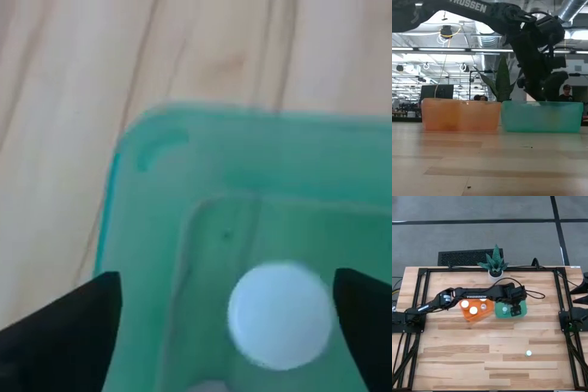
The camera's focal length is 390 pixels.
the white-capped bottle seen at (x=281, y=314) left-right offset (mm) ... 13 right
